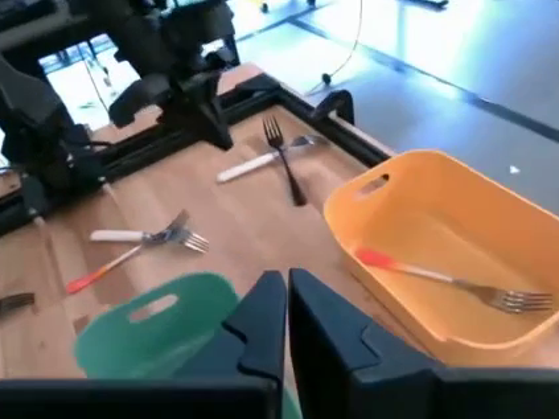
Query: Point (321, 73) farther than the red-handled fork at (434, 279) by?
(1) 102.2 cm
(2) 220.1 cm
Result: 2
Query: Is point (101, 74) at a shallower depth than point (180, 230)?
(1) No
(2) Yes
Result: 1
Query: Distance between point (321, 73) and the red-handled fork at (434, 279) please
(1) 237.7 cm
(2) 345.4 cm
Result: 1
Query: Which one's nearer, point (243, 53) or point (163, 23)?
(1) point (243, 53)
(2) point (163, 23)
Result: 2
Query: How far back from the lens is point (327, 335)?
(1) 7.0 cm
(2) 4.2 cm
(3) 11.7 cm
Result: 1
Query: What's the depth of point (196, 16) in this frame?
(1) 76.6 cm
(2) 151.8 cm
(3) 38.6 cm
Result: 3
